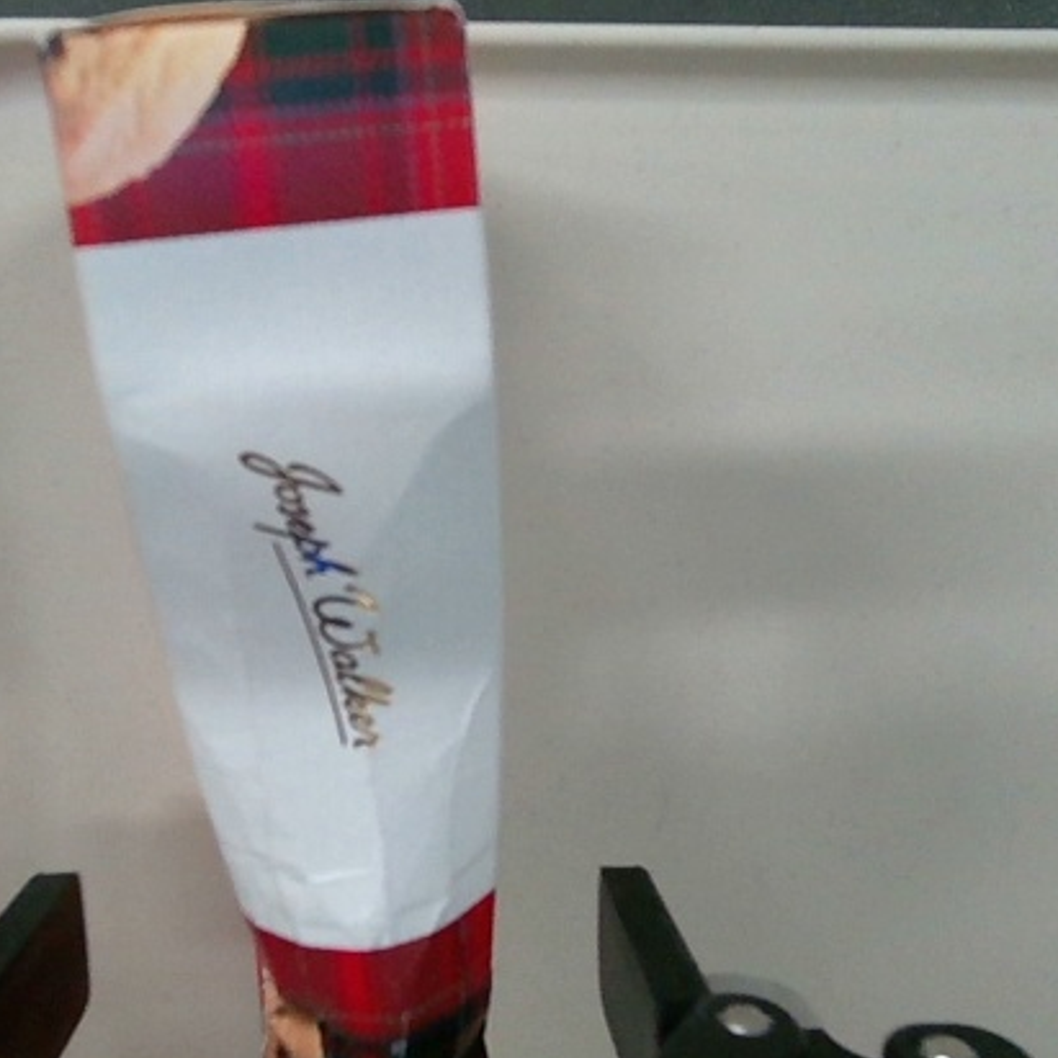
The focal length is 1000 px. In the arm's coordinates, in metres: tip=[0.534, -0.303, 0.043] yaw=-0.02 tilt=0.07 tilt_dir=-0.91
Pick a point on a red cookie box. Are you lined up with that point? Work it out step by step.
Red cookie box: at (307, 526)
Where the gripper would land: (331, 884)
Error right in the picture ≈ 0.001 m
Error up in the picture ≈ 0.069 m
Picture right, in the arm's axes = (cos(yaw), sin(yaw)) = (cos(-0.02), sin(-0.02)) = (1.000, -0.020)
Picture up, in the arm's axes = (-sin(yaw), cos(yaw)) = (0.020, 1.000)
Move = error right × picture right + error up × picture up = 0.001 × (1.000, -0.020) + 0.069 × (0.020, 1.000) = (0.002, 0.069) m
New position = tip + move = (0.534, -0.303) + (0.002, 0.069) = (0.536, -0.234) m
Distance to move = √(0.002² + 0.069²) = 0.069 m
Lined up (within 0.02 m)? 0.069 ≥ 0.02, so no
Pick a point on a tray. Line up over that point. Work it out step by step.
Tray: at (866, 575)
Where the gripper would land: (331, 884)
Error right in the picture ≈ 0.103 m
Error up in the picture ≈ 0.042 m
Picture right, in the arm's axes = (cos(yaw), sin(yaw)) = (cos(-0.02), sin(-0.02)) = (1.000, -0.020)
Picture up, in the arm's axes = (-sin(yaw), cos(yaw)) = (0.020, 1.000)
Move = error right × picture right + error up × picture up = 0.103 × (1.000, -0.020) + 0.042 × (0.020, 1.000) = (0.104, 0.040) m
New position = tip + move = (0.534, -0.303) + (0.104, 0.040) = (0.638, -0.263) m
Distance to move = √(0.104² + 0.040²) = 0.111 m
Lined up before moving (within 0.02 m)? 0.111 ≥ 0.02, so no
